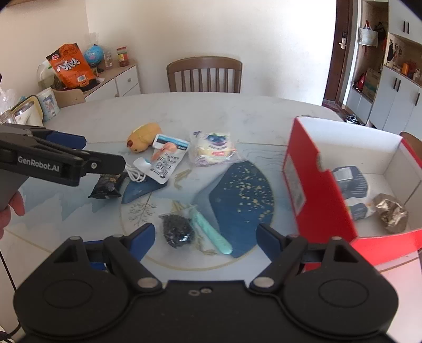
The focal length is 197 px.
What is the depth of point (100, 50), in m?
0.950
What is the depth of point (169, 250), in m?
0.244
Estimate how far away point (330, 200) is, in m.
0.174
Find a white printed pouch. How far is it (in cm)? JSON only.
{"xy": [162, 161], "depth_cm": 34.3}
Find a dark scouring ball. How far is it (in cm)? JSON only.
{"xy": [177, 231], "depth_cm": 23.1}
